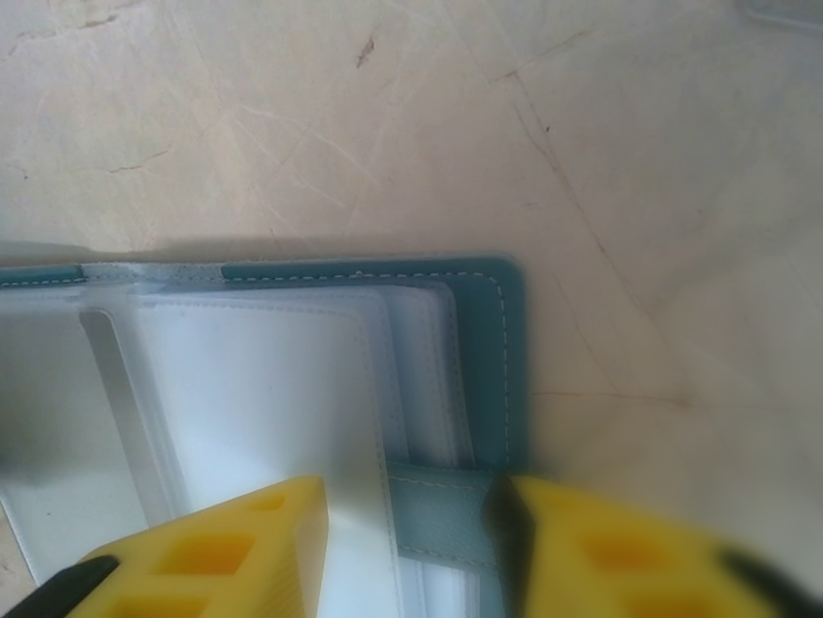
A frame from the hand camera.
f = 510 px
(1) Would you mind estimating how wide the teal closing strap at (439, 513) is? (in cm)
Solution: around 1.7 cm
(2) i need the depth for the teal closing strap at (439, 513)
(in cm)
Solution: around 9.4 cm
